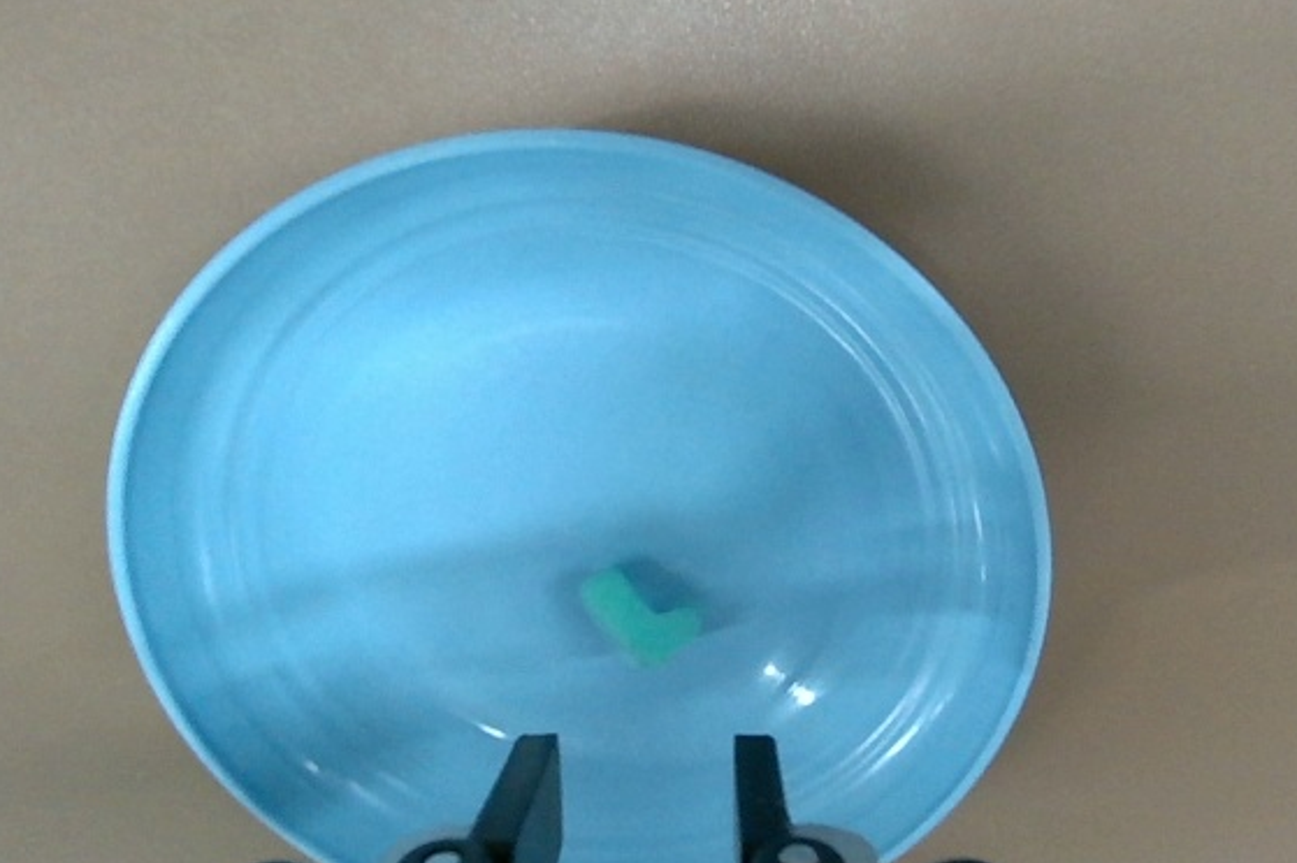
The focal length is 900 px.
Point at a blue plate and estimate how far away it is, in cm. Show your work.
Pixel: (571, 434)
Opposite edges: (131, 390), (1030, 672)
Apparent size = √((1030 − 131)² + (672 − 390)²) = 942 px
Actual size ≈ 19.0 cm
Depth = focal length × actual size ÷ apparent size = 900 × 19.0 ÷ 942 = 18.2 cm
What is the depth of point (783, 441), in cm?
19.5
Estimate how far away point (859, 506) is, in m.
0.20
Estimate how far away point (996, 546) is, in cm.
18.8
